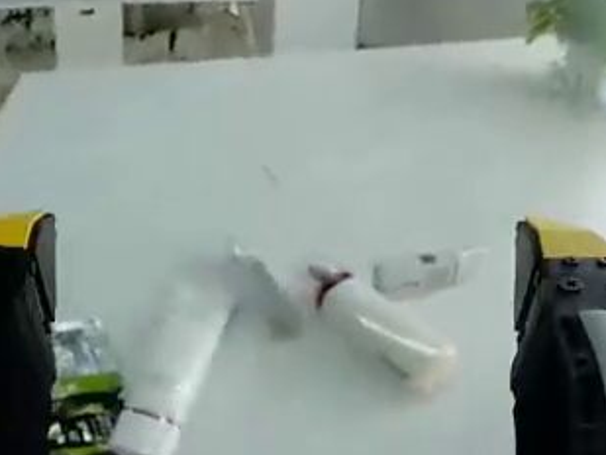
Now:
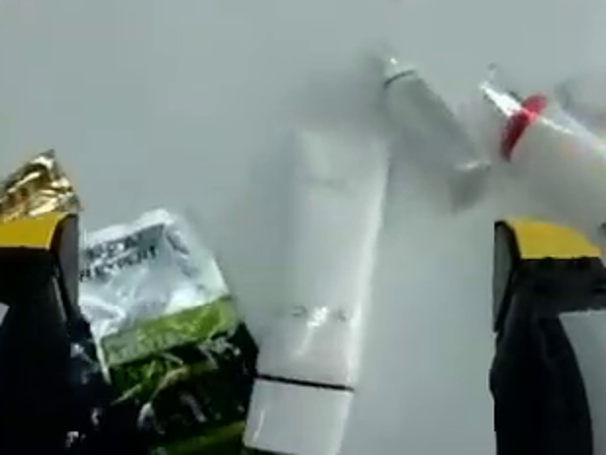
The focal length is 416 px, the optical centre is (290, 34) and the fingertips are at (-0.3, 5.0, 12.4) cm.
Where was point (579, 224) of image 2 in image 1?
[362, 357]
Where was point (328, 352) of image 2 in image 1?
[168, 401]
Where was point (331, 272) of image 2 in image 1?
[178, 361]
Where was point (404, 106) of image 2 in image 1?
[246, 276]
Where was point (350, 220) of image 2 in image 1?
[197, 336]
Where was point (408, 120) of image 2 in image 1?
[247, 285]
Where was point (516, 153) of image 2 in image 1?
[317, 307]
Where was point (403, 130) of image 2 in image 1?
[242, 290]
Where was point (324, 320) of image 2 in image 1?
[169, 385]
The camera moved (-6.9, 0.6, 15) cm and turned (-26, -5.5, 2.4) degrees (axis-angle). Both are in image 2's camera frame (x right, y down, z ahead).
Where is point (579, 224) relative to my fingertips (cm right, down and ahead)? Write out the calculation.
Match in image 1: (362, 357)
Lens distortion: too large to triangulate
Depth ≈ 18.0 cm
Right of the camera ≈ 16.9 cm
Down from the camera ≈ 11.1 cm
Offset = (right, down, depth) − fingertips = (16.9, 11.1, 18.0) − (-0.3, 5.0, 12.4) = (17.2, 6.1, 5.6) cm
Between the fingers? no
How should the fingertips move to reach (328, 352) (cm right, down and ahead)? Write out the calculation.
Match in image 1: (168, 401)
Lens distortion: too large to triangulate
Depth ≈ 14.3 cm
Right of the camera ≈ 1.7 cm
Down from the camera ≈ 13.9 cm
Offset = (right, down, depth) − fingertips = (1.7, 13.9, 14.3) − (-0.3, 5.0, 12.4) = (2.0, 8.9, 1.9) cm
Between the fingers? no
